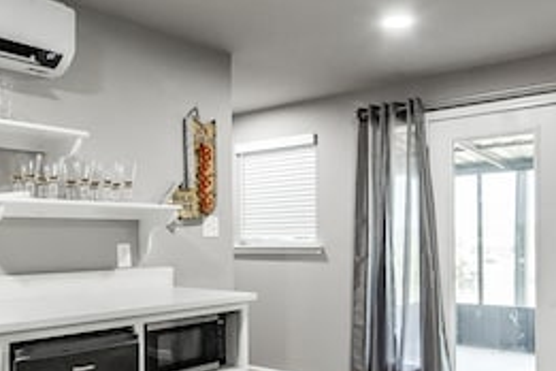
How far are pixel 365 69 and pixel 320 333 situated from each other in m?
2.11

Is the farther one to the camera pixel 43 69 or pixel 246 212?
pixel 246 212

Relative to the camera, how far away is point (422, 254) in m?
4.31

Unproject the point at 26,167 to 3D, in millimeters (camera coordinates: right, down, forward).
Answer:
(-1114, -72, 2815)

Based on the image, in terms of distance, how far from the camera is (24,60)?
2.75m

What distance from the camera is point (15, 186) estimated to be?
9.07 feet

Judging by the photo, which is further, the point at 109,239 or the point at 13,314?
the point at 109,239

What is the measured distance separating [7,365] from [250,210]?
3621 millimetres

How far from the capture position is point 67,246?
2.97 m

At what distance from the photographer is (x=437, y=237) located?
4343mm

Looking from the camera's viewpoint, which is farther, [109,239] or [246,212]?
[246,212]

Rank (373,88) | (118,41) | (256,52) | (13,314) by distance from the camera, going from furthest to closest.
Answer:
(373,88), (256,52), (118,41), (13,314)

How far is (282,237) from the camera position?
5284 millimetres

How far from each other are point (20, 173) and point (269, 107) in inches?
119

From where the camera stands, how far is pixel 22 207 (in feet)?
8.11

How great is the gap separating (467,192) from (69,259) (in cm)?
267

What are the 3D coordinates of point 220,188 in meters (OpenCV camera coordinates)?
(-0.34, 0.03, 3.71)

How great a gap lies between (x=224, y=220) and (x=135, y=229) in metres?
0.65

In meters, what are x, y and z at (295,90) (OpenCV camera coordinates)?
(0.14, -0.73, 4.94)

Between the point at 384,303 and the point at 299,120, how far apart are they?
1738 millimetres

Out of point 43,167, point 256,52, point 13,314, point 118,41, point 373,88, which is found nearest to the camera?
point 13,314

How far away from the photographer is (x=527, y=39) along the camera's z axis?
373 cm

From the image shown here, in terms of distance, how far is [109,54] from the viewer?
10.7ft
